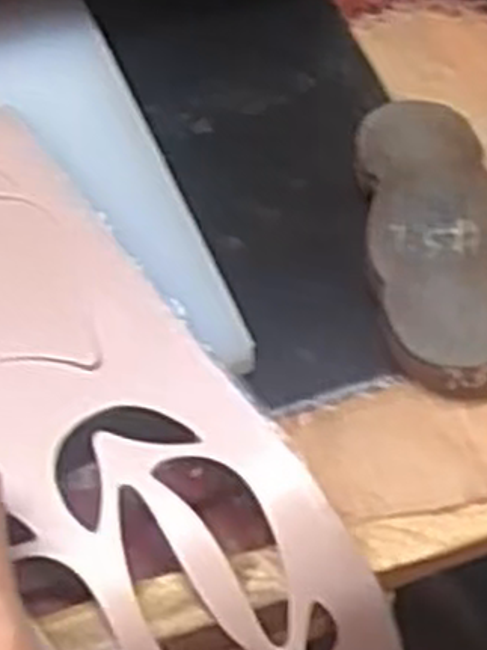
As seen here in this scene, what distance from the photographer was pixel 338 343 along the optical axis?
0.643 metres

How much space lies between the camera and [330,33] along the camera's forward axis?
0.786 m

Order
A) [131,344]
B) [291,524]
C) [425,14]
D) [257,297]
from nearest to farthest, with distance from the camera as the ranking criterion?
[291,524]
[131,344]
[257,297]
[425,14]

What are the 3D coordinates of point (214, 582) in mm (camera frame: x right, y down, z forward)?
(-13, 118, 524)

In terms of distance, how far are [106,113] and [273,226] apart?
0.125m

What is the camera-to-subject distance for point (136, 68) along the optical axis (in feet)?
2.518

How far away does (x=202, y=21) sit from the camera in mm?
799

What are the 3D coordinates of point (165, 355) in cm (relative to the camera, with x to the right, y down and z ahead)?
(-4.0, 1.6, 58.9)

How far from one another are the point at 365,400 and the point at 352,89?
0.795 ft

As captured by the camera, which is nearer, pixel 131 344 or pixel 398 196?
pixel 131 344

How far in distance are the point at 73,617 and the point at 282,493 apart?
0.112 meters

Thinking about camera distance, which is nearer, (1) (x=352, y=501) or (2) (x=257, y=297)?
(1) (x=352, y=501)

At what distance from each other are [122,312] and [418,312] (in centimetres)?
15.8

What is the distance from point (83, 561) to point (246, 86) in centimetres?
36.2

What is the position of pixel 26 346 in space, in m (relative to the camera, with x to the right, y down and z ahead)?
(-0.112, 0.011, 0.598)

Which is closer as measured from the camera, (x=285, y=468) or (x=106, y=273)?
(x=285, y=468)

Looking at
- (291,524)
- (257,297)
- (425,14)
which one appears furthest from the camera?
(425,14)

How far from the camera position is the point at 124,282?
624mm

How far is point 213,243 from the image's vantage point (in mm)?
677

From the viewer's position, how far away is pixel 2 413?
57.5 cm

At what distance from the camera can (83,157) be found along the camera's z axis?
2.265 ft

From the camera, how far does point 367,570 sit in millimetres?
536

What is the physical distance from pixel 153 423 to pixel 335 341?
13.0 cm
